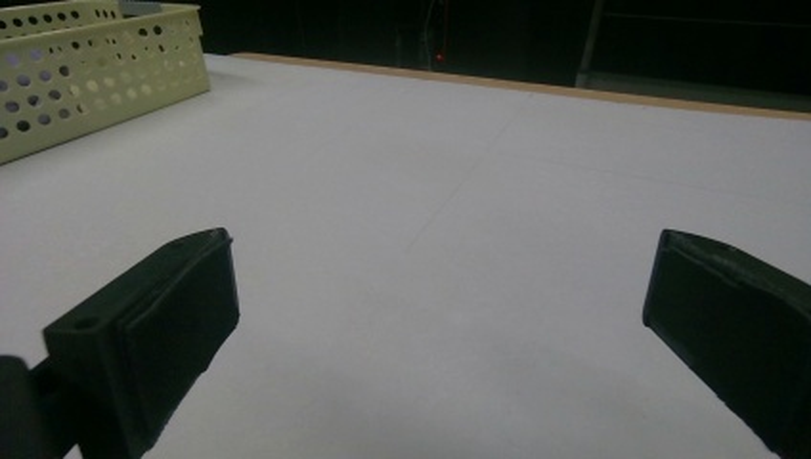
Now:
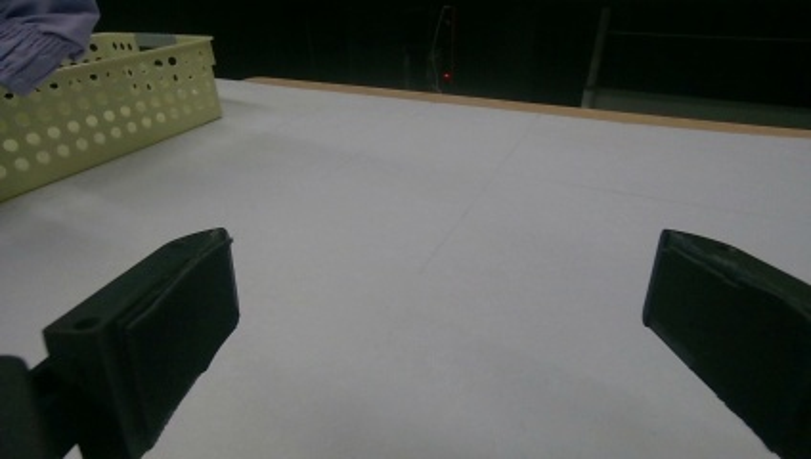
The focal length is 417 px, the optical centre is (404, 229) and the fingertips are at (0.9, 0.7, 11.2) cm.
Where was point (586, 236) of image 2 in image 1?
[578, 216]
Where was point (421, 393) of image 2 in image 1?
[406, 375]
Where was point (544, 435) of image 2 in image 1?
[532, 418]
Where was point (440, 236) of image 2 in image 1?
[427, 215]
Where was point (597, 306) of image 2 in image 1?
[589, 288]
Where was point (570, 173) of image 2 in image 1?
[563, 152]
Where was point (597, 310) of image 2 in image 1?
[589, 292]
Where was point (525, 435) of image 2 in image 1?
[512, 418]
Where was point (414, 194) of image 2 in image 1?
[401, 172]
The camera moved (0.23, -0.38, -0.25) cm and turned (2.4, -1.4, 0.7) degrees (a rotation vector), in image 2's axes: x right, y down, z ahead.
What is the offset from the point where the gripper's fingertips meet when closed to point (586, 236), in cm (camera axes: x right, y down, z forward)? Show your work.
Match in image 1: (578, 216)
Lens distortion: small
With the camera's turn undone = (578, 216) rotated by (-2.4, 1.4, -0.7) degrees = (590, 231)
Disparity in y = 231 - 236 = -5 px, too small to triangulate
Depth: about 24.7 cm
Right of the camera = (x - centre x) * depth / focal length = (586 - 404) * 24.7 / 417 = 10.8 cm
Down from the camera = (y - centre y) * depth / focal length = (236 - 229) * 24.7 / 417 = 0.4 cm
From the fingertips = (right, down, depth) - fingertips = (10.8, 0.4, 24.7) - (0.9, 0.7, 11.2) = (9.9, -0.3, 13.5) cm
Between the fingers? no
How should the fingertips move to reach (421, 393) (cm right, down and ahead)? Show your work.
Match in image 1: (406, 375)
Lens distortion: small
With the camera's turn undone = (406, 375) rotated by (-2.4, 1.4, -0.7) degrees = (418, 395)
Disparity in x = 418 - 421 = -3 px, too small to triangulate
Depth: about 16.2 cm
Right of the camera = (x - centre x) * depth / focal length = (421 - 404) * 16.2 / 417 = 0.7 cm
Down from the camera = (y - centre y) * depth / focal length = (393 - 229) * 16.2 / 417 = 6.4 cm
From the fingertips = (right, down, depth) - fingertips = (0.7, 6.4, 16.2) - (0.9, 0.7, 11.2) = (-0.2, 5.7, 5.0) cm
Between the fingers? no
